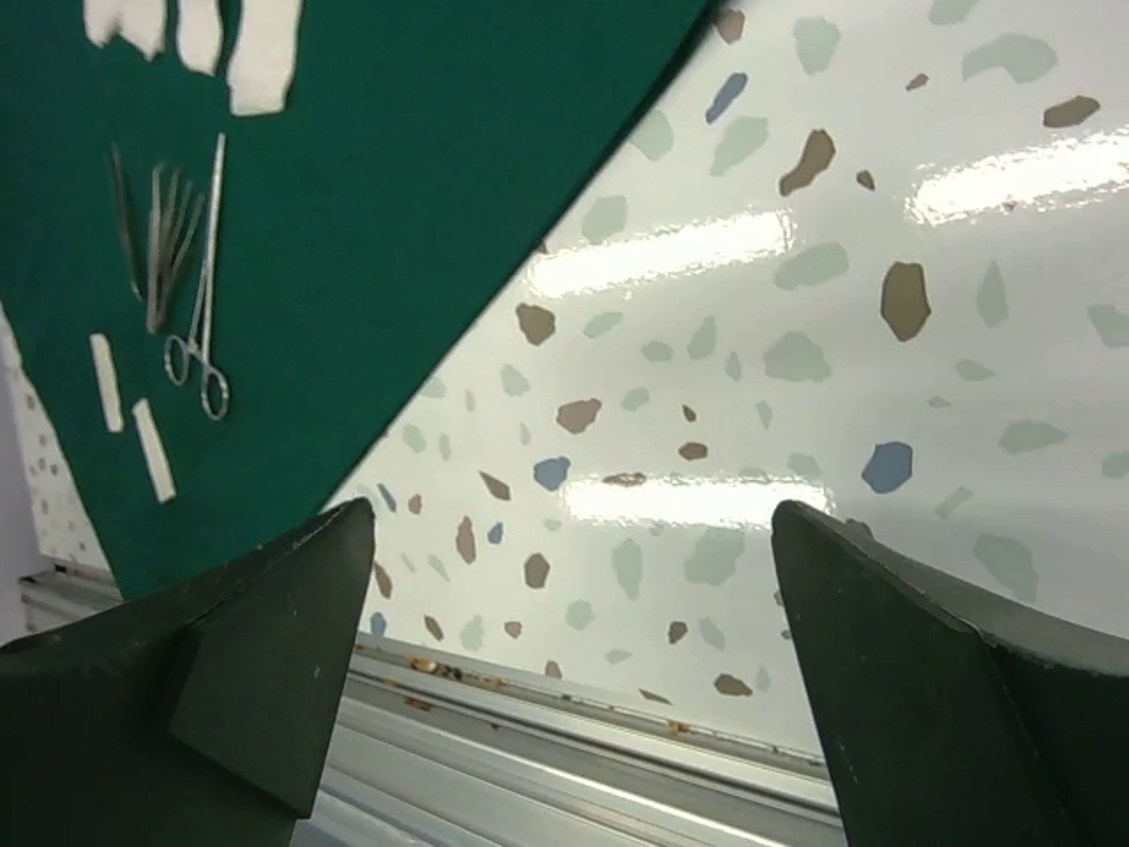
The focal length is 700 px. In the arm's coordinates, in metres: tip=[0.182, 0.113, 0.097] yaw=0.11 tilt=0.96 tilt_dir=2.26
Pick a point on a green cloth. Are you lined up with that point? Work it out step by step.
Green cloth: at (441, 131)
Going straight down, the gripper lands at: (746, 463)
Offset right in the picture ~ -0.126 m
Offset up in the picture ~ 0.122 m
Picture right, in the arm's axes = (cos(yaw), sin(yaw)) = (cos(0.11), sin(0.11)) = (0.994, 0.110)
Picture up, in the arm's axes = (-sin(yaw), cos(yaw)) = (-0.110, 0.994)
Move = offset right * picture right + offset up * picture up = -0.126 * (0.994, 0.110) + 0.122 * (-0.110, 0.994) = (-0.139, 0.107) m
New position = tip + move = (0.182, 0.113) + (-0.139, 0.107) = (0.043, 0.220) m
Distance to move = sqrt((-0.139)**2 + 0.107**2) = 0.175 m
Lined up (within 0.02 m)? 0.175 >= 0.02, so no
